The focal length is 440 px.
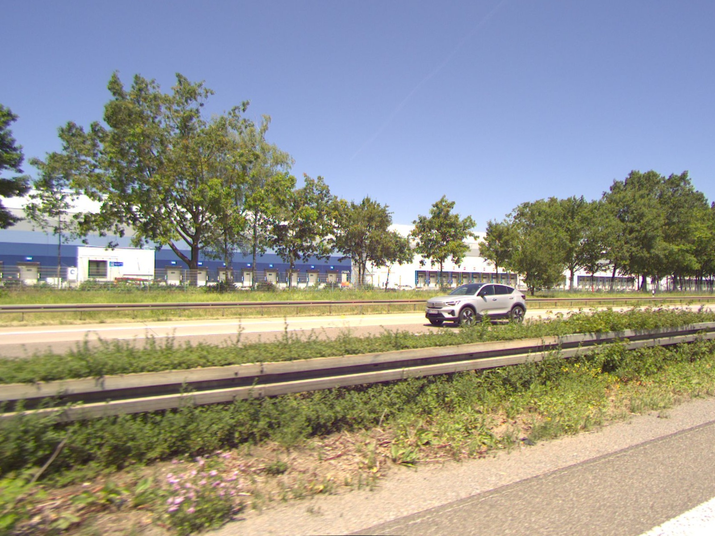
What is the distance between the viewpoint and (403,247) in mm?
46810

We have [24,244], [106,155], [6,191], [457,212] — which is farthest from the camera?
[24,244]

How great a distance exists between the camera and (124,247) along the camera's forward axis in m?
72.9

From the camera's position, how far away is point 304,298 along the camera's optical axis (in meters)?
23.8

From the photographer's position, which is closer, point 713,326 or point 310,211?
point 713,326

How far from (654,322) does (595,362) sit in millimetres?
1756

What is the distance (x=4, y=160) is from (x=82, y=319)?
20071 millimetres

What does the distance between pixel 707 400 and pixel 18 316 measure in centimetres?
2182

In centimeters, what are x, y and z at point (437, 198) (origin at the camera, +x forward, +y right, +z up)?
(4941, 900, 755)

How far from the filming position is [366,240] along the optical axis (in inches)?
1765

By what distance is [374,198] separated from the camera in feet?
153

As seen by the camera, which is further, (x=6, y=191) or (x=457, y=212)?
(x=457, y=212)

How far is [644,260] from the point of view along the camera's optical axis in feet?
216

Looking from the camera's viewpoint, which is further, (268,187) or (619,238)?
(619,238)

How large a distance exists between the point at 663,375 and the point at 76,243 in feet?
262

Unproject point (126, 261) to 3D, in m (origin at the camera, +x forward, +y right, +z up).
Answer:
(73.09, -38.32, 1.01)

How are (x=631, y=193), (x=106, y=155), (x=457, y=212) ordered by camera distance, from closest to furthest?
(x=106, y=155) < (x=457, y=212) < (x=631, y=193)

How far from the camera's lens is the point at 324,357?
4100mm

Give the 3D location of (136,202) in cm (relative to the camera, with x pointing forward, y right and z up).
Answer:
(3785, -1897, 542)

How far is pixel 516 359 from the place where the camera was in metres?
5.48

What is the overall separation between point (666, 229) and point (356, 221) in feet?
191

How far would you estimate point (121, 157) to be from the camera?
32.0 metres

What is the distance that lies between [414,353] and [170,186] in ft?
112
